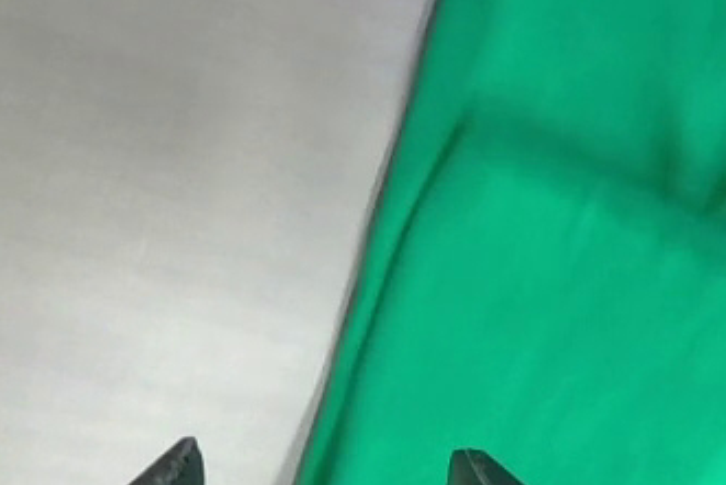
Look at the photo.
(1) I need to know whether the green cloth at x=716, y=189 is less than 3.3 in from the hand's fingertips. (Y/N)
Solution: N
